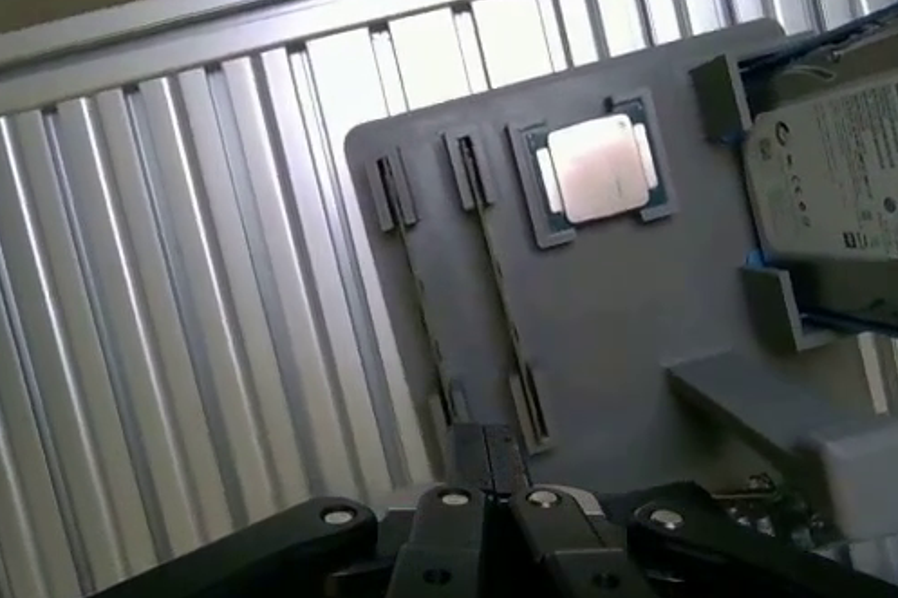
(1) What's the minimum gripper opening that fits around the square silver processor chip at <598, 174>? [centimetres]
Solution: 4.9 cm
